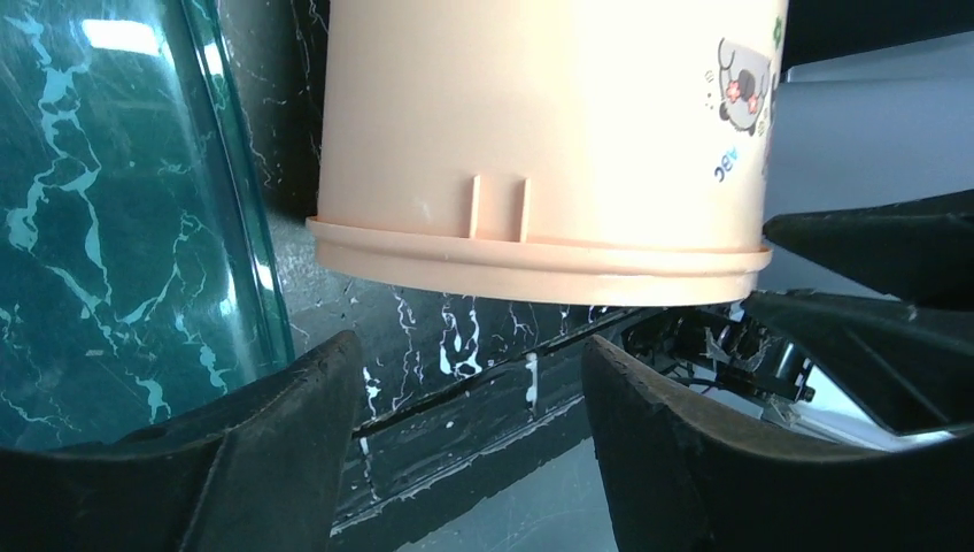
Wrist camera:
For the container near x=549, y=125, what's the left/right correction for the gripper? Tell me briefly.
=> Should be 2.6 cm to the right.
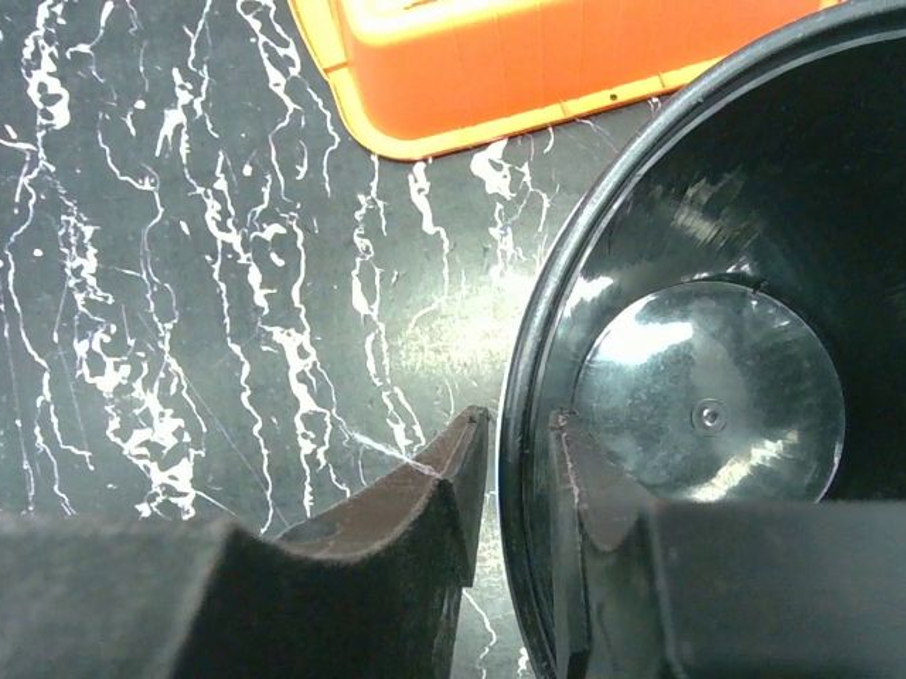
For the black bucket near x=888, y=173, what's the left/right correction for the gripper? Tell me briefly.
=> Should be 13.2 cm to the right.
